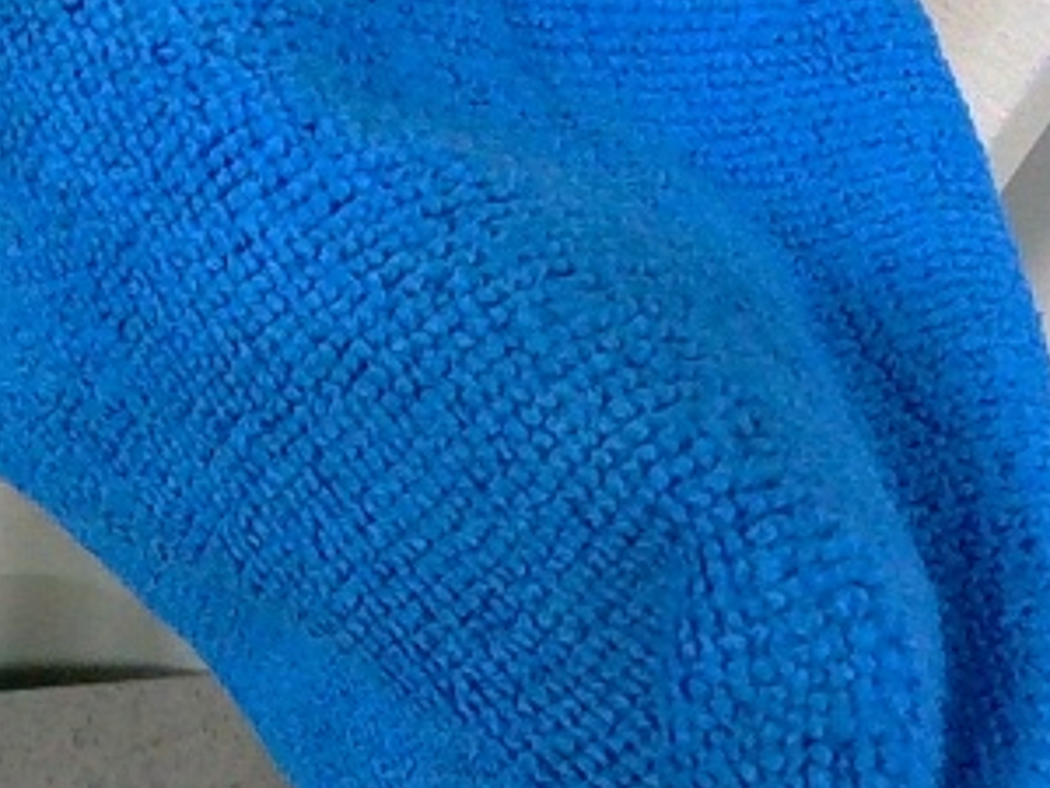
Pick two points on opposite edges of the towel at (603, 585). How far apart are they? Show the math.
Actual size ~ 8.4 cm
Edges: (277, 761), (1047, 346)
Apparent size = sqrt((1047 - 277)**2 + (761 - 346)**2) = 875 px
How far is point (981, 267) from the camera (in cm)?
13.7
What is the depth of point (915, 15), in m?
0.146
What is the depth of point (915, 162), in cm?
14.1
